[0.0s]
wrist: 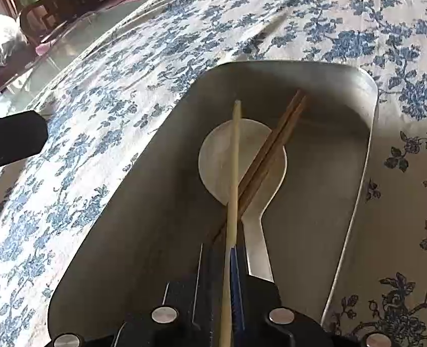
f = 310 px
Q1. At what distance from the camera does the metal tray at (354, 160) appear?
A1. approximately 18.8 centimeters

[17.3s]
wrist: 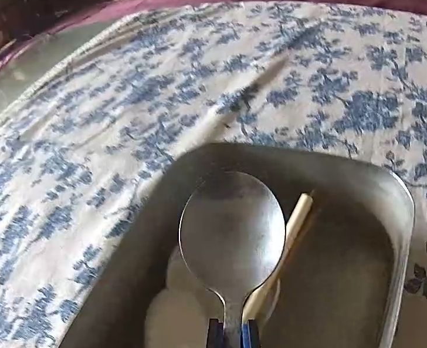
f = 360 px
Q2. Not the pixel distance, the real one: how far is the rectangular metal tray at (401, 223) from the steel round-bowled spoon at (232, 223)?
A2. approximately 7.6 centimeters

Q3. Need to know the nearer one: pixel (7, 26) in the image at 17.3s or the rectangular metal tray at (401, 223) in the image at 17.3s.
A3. the rectangular metal tray at (401, 223) in the image at 17.3s

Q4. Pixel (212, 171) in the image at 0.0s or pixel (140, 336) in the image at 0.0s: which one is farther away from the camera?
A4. pixel (212, 171) in the image at 0.0s

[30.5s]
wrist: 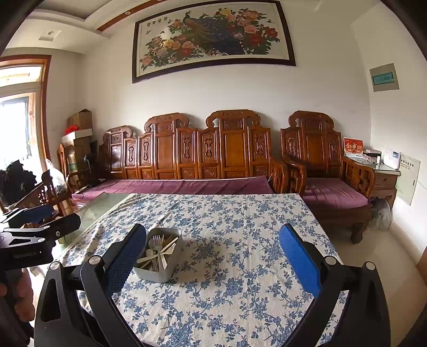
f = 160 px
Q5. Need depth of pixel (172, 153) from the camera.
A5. approximately 162.2 centimeters

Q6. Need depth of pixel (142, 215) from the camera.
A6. approximately 76.5 centimeters

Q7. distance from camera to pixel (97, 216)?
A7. approximately 74.0 centimeters

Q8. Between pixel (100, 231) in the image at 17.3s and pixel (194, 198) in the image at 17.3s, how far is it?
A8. approximately 12.2 centimeters

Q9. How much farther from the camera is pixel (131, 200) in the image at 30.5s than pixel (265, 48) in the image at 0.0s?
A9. 60.1 centimeters

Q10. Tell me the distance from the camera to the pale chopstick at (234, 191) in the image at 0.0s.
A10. approximately 16.9 centimeters

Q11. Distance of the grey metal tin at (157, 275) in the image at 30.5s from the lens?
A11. approximately 37.0 centimeters

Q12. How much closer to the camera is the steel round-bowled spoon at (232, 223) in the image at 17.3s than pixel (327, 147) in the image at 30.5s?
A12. 118.0 centimeters

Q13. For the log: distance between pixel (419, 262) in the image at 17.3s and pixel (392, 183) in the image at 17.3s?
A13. approximately 5.9 centimeters

